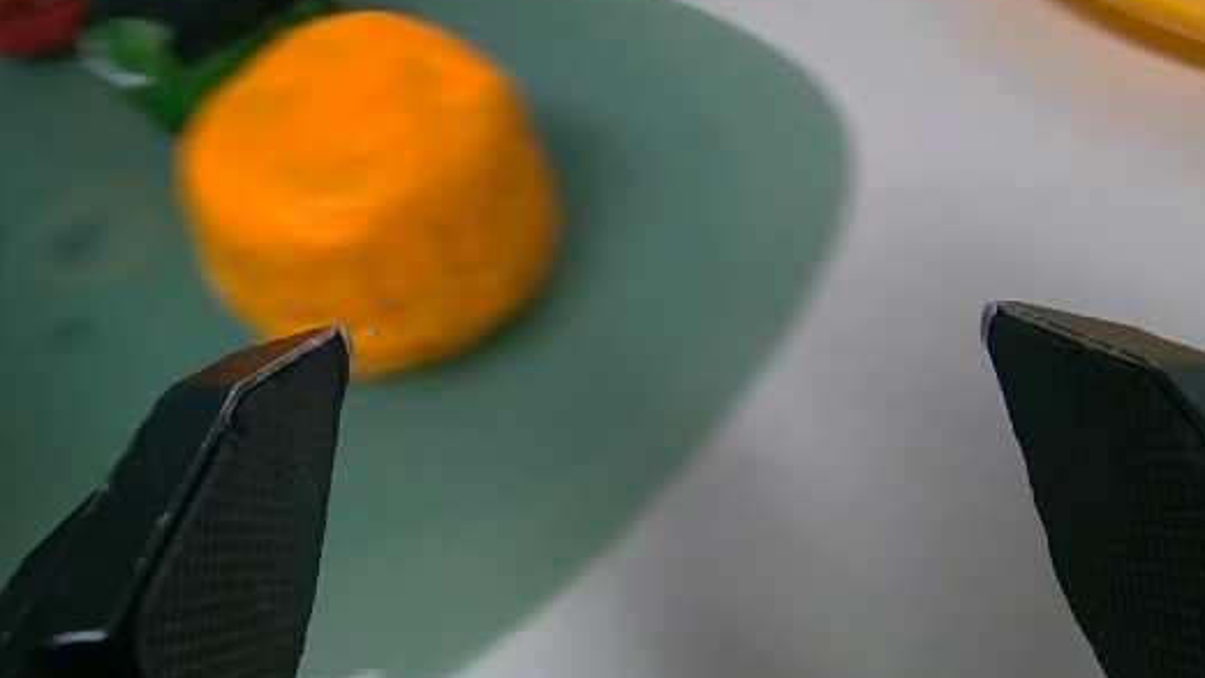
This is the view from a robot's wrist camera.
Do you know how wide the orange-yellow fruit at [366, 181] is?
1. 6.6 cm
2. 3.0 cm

1. 6.6 cm

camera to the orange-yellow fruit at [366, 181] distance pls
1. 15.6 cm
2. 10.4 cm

1. 15.6 cm

